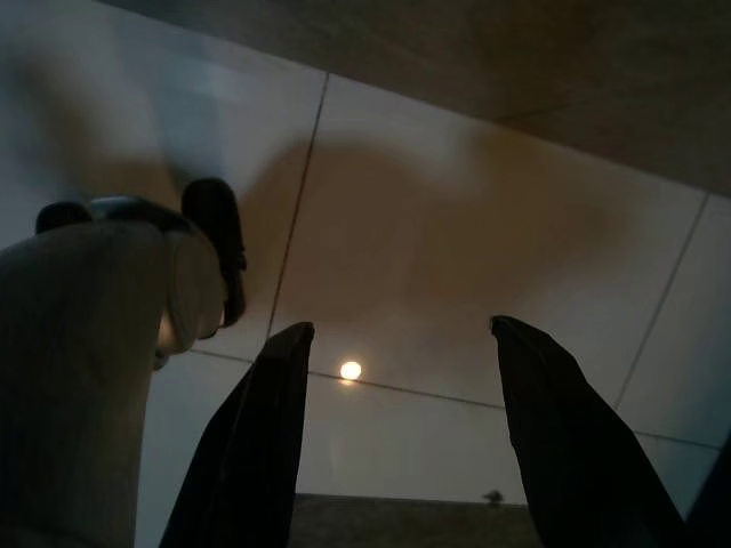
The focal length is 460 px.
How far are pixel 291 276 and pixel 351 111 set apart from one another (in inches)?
8.41

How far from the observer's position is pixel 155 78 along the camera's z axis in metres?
0.52

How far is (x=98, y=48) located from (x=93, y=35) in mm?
13

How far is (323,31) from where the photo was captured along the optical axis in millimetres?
353

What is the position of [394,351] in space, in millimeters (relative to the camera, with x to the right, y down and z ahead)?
(40, 122, 627)

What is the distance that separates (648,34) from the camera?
0.24m

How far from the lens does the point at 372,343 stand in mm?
625

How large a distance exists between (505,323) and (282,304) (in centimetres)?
51.3

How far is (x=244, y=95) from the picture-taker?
0.54 metres

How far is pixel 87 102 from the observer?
518 mm

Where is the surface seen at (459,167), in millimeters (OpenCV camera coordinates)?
(118, -116, 582)

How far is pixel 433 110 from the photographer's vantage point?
0.56 metres

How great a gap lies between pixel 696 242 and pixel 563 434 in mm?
739

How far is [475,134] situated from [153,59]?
38.0 centimetres

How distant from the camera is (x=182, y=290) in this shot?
27.6cm

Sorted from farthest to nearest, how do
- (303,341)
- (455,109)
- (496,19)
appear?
(455,109) → (496,19) → (303,341)

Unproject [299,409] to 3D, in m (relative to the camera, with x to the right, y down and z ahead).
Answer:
(-0.012, 0.028, 0.088)

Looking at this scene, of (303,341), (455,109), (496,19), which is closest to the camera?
(303,341)

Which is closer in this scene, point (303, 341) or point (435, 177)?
point (303, 341)

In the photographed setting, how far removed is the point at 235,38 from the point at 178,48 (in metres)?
0.13

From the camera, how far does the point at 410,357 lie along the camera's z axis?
63.1 cm

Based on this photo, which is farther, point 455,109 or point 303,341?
point 455,109
